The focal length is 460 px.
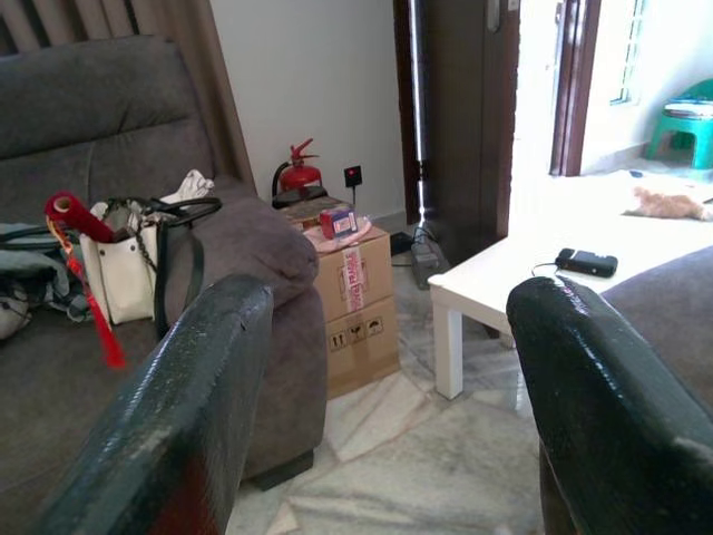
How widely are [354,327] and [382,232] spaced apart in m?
0.253

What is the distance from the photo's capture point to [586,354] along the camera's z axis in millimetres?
70

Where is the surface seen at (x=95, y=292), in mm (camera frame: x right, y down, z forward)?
(-463, 42, 790)

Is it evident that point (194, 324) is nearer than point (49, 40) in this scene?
Yes

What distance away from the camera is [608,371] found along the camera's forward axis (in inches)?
2.59

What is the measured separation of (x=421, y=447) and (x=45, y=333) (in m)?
0.821

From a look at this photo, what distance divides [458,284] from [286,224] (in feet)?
1.345

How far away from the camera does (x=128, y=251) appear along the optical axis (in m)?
0.811

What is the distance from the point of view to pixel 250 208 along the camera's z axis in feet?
3.068

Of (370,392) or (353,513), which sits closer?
(353,513)

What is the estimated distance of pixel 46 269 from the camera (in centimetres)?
84.5

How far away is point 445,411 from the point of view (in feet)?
3.757

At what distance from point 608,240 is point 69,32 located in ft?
5.053

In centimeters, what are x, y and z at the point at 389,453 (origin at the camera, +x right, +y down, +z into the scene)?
(7.3, 43.3, 105.8)

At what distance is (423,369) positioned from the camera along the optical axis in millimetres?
1285

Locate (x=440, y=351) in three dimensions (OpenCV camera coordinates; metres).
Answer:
(0.202, 0.204, 1.108)

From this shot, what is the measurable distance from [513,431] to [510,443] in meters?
0.034

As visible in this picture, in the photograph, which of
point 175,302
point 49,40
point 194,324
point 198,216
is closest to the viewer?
point 194,324

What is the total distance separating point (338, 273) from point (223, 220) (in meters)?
0.306

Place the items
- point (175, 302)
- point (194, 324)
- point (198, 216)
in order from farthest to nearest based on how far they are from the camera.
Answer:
point (198, 216)
point (175, 302)
point (194, 324)

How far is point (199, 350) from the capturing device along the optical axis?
6.7 centimetres

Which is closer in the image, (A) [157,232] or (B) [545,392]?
(B) [545,392]

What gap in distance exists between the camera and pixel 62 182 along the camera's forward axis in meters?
1.034
